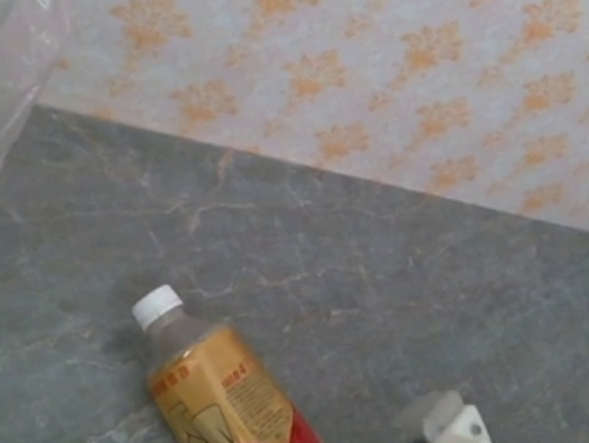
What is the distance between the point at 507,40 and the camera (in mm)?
567

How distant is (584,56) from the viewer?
600 mm

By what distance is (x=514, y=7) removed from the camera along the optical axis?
0.537 meters

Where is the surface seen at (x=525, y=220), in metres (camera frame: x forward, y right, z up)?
(0.815, 0.268, 0.001)

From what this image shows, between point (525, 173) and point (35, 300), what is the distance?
1.726 feet

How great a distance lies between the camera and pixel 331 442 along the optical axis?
0.499m

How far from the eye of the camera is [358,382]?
543mm

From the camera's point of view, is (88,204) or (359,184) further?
(359,184)

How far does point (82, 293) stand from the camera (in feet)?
1.476

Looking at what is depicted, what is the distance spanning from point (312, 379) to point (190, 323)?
0.138 meters

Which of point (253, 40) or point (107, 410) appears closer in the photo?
point (107, 410)

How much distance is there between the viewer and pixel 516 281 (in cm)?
73.9

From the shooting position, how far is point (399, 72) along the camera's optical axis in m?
0.573

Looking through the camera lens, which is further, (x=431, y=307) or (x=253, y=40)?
(x=431, y=307)

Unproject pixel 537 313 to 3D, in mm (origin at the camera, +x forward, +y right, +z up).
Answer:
(728, 252, -96)

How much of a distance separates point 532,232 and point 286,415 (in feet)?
1.633

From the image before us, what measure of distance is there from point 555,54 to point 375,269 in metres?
0.237

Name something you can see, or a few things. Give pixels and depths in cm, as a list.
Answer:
- brown-labelled bottle (250, 431): 39.3 cm
